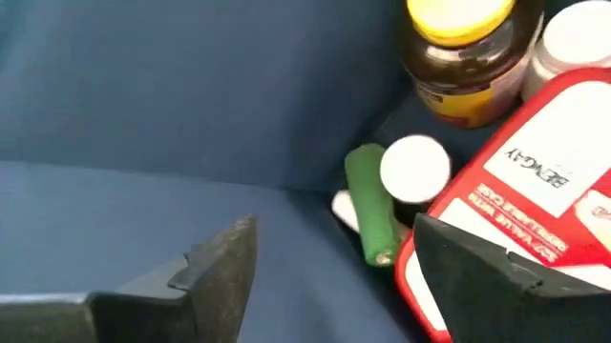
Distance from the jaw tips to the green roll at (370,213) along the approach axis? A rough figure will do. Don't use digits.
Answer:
Ten centimetres.
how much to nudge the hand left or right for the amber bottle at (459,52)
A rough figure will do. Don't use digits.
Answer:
Right by six centimetres.
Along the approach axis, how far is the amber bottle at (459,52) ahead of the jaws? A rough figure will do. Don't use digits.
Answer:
Seven centimetres.
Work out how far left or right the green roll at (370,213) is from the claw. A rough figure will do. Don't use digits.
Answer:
Right by three centimetres.
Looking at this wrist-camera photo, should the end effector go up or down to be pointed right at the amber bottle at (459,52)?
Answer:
Up.
